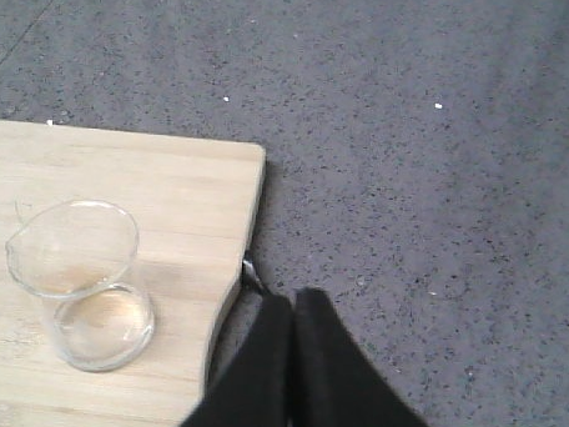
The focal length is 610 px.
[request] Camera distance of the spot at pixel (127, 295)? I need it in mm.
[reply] Looks like 297 mm.
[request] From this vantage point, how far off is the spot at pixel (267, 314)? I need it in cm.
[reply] Looks like 10.4 cm.
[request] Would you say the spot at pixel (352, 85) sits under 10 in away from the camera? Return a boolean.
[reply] False
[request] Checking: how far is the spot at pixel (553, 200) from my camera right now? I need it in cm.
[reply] 36.9 cm from the camera.
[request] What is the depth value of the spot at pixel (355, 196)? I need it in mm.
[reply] 371 mm or so.
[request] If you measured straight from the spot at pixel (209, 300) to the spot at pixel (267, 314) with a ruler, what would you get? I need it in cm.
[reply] I get 19.8 cm.
